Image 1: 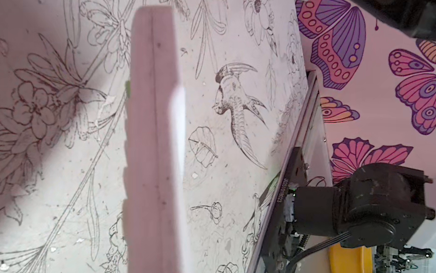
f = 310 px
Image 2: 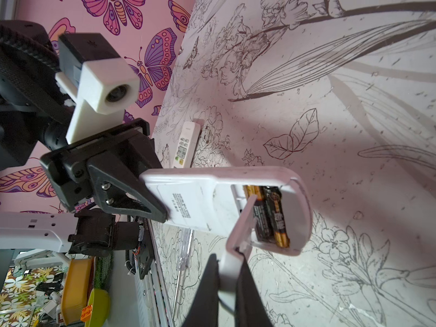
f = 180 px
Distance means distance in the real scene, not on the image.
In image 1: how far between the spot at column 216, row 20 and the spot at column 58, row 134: 20.3cm
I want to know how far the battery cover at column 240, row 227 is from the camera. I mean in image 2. 8.8cm
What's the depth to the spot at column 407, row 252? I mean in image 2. 10.5cm
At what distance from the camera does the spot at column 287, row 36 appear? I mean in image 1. 51.6cm
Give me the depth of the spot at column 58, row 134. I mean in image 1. 14.7cm
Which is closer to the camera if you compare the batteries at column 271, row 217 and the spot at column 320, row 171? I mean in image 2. the batteries at column 271, row 217
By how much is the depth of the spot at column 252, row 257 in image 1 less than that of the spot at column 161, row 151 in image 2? 18.1cm
